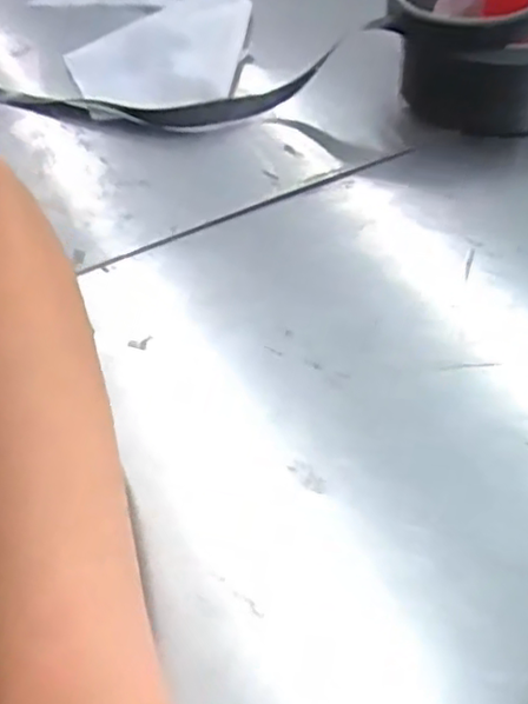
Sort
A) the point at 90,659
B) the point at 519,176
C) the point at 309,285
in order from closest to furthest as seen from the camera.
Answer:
the point at 90,659 < the point at 519,176 < the point at 309,285

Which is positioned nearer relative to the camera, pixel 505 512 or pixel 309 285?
pixel 309 285

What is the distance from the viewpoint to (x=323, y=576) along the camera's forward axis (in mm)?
673

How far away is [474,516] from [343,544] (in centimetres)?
11.6

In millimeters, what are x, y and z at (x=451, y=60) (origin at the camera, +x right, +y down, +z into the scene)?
(107, -165, 448)

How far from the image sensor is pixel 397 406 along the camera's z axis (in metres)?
0.590

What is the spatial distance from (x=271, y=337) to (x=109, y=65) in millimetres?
219

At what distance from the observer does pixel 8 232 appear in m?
0.270

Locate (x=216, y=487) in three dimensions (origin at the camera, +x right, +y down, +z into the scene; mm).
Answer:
(-42, 120, 670)

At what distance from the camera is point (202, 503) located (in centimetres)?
67.7

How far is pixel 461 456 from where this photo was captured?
0.595 metres

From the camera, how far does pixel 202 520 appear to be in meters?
0.683

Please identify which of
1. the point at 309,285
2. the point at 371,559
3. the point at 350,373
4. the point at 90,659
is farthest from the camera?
the point at 371,559

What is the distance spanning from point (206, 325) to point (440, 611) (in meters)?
0.320

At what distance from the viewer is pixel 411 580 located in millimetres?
650

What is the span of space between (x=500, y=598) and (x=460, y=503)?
9.3cm

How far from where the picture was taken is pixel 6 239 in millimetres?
268

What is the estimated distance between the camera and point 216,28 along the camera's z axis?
558 millimetres

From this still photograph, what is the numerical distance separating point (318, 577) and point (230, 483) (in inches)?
4.62

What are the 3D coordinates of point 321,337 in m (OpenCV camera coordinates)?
(0.042, -0.010, 0.565)

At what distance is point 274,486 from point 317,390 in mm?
110

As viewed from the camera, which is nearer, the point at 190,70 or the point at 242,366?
the point at 190,70

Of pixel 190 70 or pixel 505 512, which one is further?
pixel 505 512
